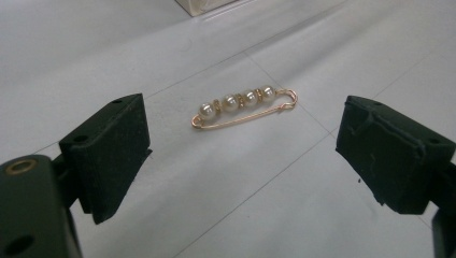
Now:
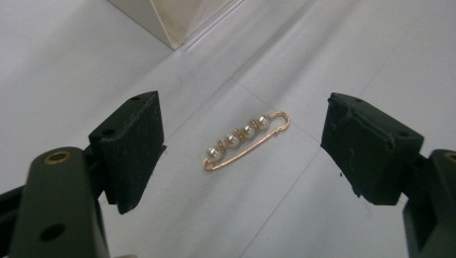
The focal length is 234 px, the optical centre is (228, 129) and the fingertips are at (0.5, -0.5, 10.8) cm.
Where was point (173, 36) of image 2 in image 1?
[195, 5]
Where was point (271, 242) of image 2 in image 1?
[250, 222]
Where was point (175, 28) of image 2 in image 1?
out of view
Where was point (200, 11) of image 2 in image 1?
out of view
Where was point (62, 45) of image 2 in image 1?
out of view
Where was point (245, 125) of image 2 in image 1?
[248, 91]
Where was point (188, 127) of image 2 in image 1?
[187, 84]
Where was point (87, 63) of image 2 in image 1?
[101, 10]
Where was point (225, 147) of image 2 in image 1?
[221, 109]
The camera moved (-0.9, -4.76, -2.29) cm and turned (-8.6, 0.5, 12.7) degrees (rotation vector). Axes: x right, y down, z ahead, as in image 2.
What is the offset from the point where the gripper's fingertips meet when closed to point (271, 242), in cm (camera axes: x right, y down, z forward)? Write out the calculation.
Match in image 1: (250, 222)
Lens distortion: small
With the camera's turn undone = (250, 222) rotated by (8.6, -0.5, -12.7) degrees = (262, 177)
Disparity in y = 177 − 242 = -65 px
Pixels from centre = 177 − 129 = 48 px
Depth = (focal length × move down − pixels from centre × move ahead) / disparity = (234 × (-4.76) − 48 × (-2.29)) / (-65) = (-1113.84 − (-109.92)) / (-65) = -1003.92 / (-65) = 15.4 cm
Right of the camera = (x − centre x) × depth / focal length = (271 − 228) × 15.4 / 234 = 2.8 cm
Down from the camera = (y − centre y) × depth / focal length = (242 − 129) × 15.4 / 234 = 7.4 cm
From the fingertips = (right, down, depth) − fingertips = (2.8, 7.4, 15.4) − (0.5, -0.5, 10.8) = (2.3, 7.9, 4.6) cm
Would the fingertips close on that exact spot? no
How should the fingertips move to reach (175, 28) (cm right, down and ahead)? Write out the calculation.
Match in image 1: out of view, so can't triangulate
Depth ≈ 20.6 cm
Right of the camera = (x − centre x) × depth / focal length = (175 − 228) × 20.6 / 234 = -4.7 cm
Down from the camera = (y − centre y) × depth / focal length = (28 − 129) × 20.6 / 234 = -8.9 cm
From the fingertips = (right, down, depth) − fingertips = (-4.7, -8.9, 20.6) − (0.5, -0.5, 10.8) = (-5.2, -8.4, 9.8) cm
Would the fingertips close on that exact spot? no
